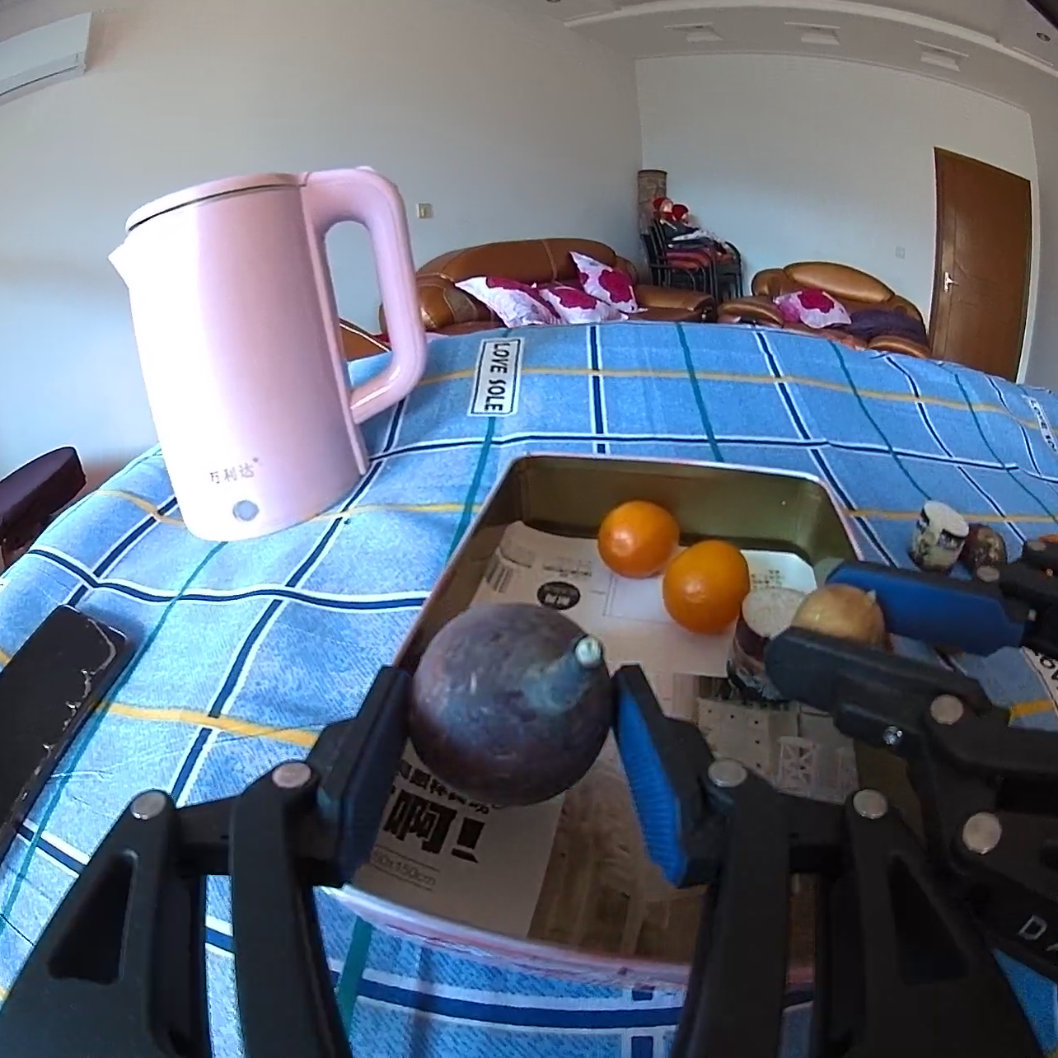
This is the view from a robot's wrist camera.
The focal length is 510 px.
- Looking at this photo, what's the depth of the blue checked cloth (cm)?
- 20 cm
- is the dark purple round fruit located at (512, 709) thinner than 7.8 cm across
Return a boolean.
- true
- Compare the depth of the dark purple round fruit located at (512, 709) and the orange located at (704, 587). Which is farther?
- the orange
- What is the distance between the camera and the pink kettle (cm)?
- 25 cm
